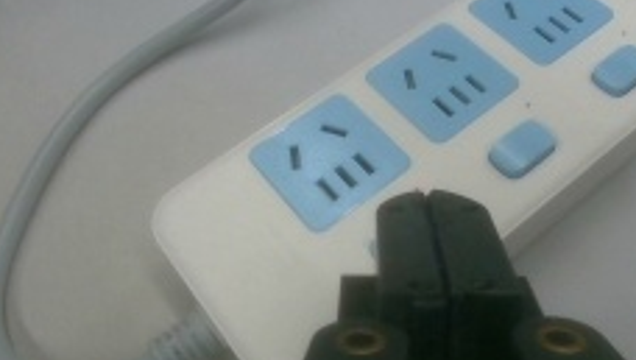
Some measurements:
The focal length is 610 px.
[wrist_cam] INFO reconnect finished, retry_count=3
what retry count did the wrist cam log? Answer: 3 retries
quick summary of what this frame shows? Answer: A black gripper is in front of a white power strip with blue sockets and switches, with a grey cable running along the left on a pale surface.
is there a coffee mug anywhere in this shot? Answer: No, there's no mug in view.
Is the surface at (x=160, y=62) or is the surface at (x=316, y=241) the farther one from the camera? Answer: the surface at (x=160, y=62)
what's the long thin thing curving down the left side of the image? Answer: A grey cable
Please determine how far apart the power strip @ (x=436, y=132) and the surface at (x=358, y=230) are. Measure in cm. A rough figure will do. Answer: approximately 4 cm
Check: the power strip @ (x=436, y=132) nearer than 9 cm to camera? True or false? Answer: false
